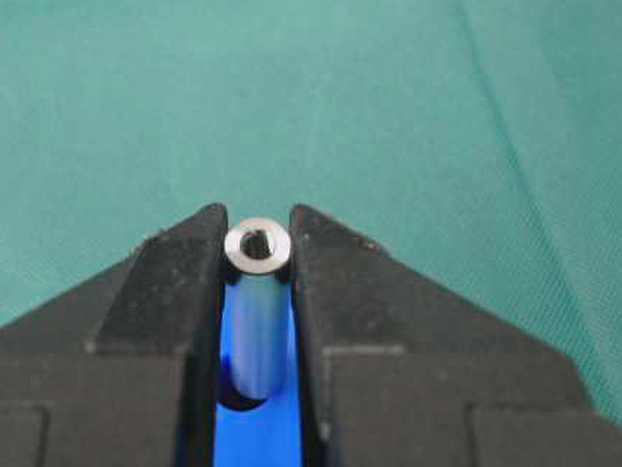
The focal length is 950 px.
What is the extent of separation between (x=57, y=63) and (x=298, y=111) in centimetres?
7.9

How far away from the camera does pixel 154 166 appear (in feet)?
0.905

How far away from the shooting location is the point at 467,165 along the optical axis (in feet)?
0.912

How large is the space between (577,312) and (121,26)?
16.6 centimetres

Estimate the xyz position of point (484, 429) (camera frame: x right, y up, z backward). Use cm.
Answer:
(1.5, -1.7, -8.4)

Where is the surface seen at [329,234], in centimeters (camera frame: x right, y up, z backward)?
(0.3, 0.0, -13.5)

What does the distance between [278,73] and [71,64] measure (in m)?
0.066

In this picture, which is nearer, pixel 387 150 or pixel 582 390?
pixel 582 390

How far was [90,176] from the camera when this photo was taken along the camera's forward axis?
27.4 cm

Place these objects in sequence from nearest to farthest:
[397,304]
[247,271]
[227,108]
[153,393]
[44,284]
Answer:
[153,393]
[397,304]
[247,271]
[44,284]
[227,108]

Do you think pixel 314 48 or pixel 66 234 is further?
pixel 314 48

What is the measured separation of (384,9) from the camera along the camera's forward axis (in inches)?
12.13

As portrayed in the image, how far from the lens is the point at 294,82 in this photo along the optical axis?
0.292m

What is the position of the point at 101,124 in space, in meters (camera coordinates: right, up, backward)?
(-0.064, 0.033, -0.283)

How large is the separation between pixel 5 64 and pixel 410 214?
0.137 meters

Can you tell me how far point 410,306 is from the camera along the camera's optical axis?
0.110 m

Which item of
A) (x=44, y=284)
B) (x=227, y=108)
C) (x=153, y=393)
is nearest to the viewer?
(x=153, y=393)

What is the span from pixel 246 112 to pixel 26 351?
0.199 meters

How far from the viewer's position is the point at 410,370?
9.4 cm

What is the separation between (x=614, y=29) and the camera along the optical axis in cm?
30.5

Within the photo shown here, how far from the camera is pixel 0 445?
0.079m

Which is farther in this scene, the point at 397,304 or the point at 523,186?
the point at 523,186
